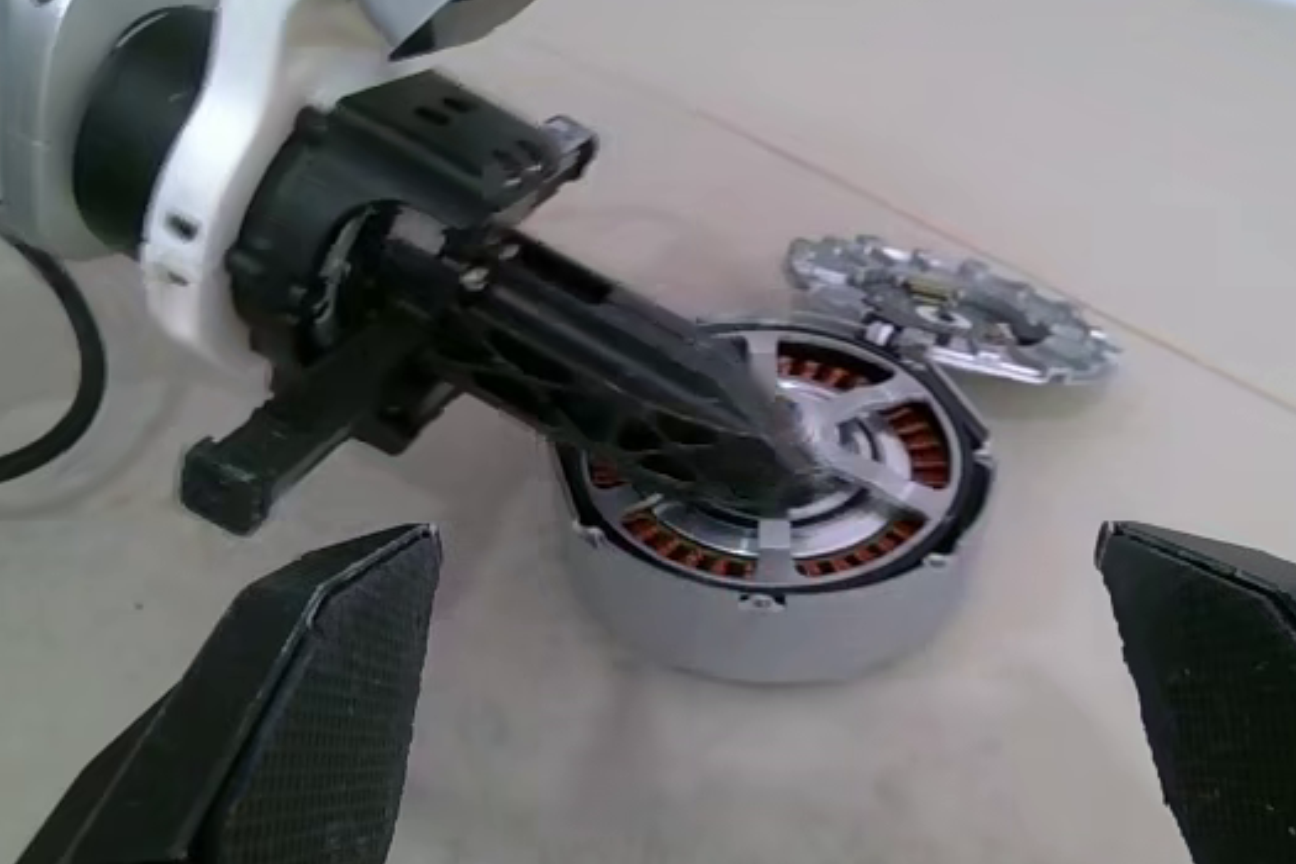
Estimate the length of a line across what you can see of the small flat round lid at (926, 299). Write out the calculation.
Actual size ≈ 9.1 cm
Edge pixels: (792, 246), (1108, 372)
Size in pixels = √((1108 − 792)² + (372 − 246)²) = 340 px
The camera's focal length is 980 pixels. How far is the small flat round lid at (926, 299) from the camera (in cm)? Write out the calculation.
Distance from the camera = focal length × actual size ÷ size in pixels = 980 × 9.1 ÷ 340 = 26.2 cm
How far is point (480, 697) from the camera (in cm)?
18.7
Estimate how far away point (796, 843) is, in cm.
16.5
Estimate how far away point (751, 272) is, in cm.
30.4
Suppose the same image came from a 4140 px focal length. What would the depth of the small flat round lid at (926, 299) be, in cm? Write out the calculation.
Distance from the camera = focal length × actual size ÷ size in pixels = 4140 × 9.1 ÷ 340 = 110.8 cm
